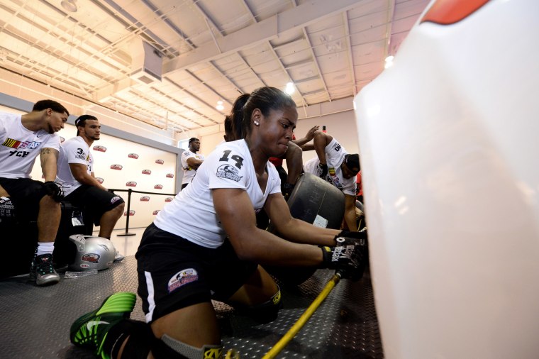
- Find the depth of the surface at (18, 155).
- About 196.2 centimetres
- In three-dimensional space, how far apart are the man with beard at (86, 179) and the white helmet at (92, 252)?
- About 67.2 centimetres
- Please tell me the depth of the white helmet at (92, 252) as seen from the camera.
- About 198.1 centimetres
- Which is at less depth: the man with beard at (86, 179) or the athletic shoe at (101, 321)?
- The athletic shoe
- Can you tell how far the surface at (440, 76) is from the camera?
- About 60.8 centimetres
- Of the two, the white t-shirt at (201, 201) and the surface at (428, 241), which one is farther back?
- The white t-shirt at (201, 201)
